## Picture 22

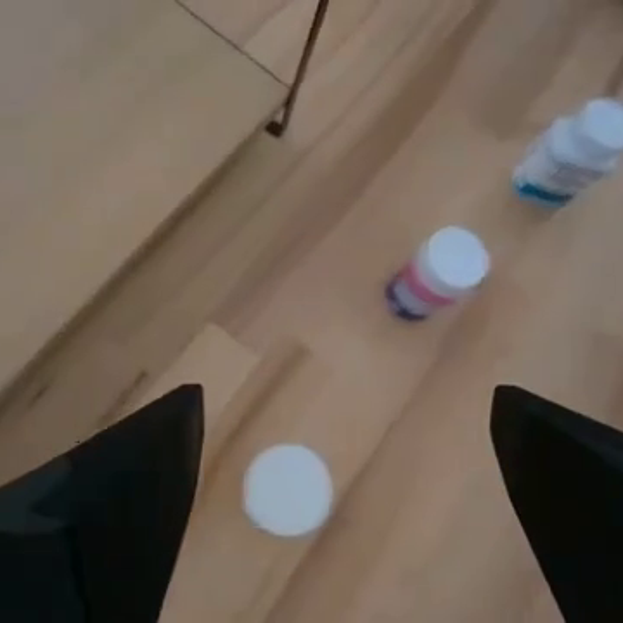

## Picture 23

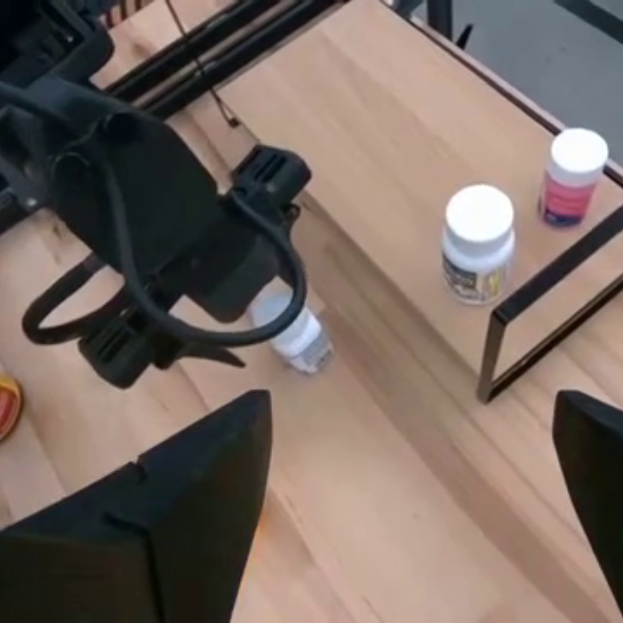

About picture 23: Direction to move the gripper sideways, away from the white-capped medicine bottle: left.
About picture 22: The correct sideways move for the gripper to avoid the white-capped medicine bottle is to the left.
